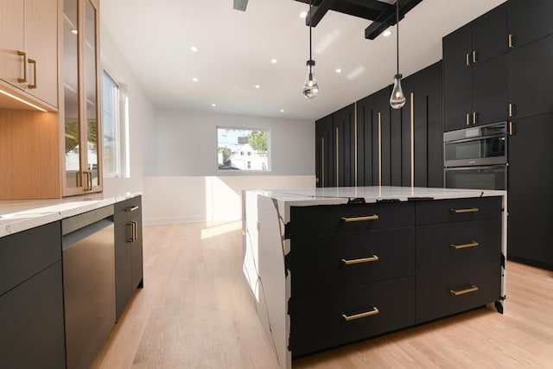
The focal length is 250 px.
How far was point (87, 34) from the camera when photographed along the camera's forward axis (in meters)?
1.83

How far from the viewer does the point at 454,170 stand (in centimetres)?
318

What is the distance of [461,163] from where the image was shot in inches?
121

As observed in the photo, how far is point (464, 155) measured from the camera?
3021mm

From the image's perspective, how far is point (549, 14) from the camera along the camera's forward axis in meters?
2.24

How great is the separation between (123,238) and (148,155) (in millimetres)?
4006

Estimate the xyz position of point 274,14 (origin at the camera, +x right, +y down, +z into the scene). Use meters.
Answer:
(-0.02, -1.74, 2.59)

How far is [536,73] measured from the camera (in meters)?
2.35

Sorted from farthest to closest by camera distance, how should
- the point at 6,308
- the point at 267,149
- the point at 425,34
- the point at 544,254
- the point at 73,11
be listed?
the point at 267,149, the point at 425,34, the point at 544,254, the point at 73,11, the point at 6,308

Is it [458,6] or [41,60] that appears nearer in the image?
[41,60]

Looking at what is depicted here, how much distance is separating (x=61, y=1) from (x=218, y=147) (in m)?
5.15

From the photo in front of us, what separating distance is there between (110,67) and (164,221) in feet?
9.90

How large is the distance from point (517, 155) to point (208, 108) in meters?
5.52

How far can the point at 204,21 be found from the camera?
2.68 m

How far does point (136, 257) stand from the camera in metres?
1.89

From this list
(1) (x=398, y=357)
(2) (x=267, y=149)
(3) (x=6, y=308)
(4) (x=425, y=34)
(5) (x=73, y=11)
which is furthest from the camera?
(2) (x=267, y=149)

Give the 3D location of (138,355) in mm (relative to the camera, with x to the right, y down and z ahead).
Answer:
(-695, 863, 1277)

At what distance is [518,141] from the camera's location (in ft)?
8.18

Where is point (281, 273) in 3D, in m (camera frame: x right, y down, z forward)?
(0.02, 0.40, 1.15)

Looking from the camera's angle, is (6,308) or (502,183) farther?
(502,183)

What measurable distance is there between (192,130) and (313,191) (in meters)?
5.37

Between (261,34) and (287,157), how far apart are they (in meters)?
4.43
